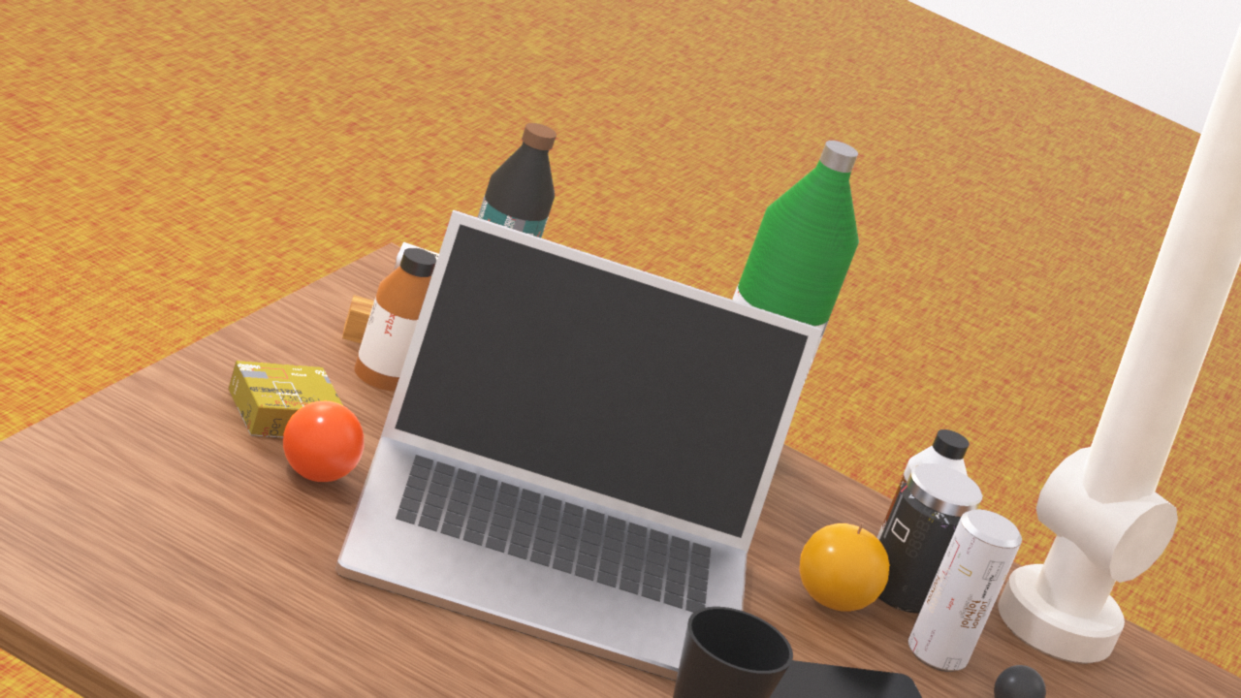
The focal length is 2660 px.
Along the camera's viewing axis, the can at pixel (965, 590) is 2.19 metres out.
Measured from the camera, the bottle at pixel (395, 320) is 2.33 metres away.
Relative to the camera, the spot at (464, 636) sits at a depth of 2.05 metres.
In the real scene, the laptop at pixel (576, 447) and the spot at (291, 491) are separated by 0.25 metres, point to point.
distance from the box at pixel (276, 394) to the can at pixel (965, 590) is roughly 0.60 metres
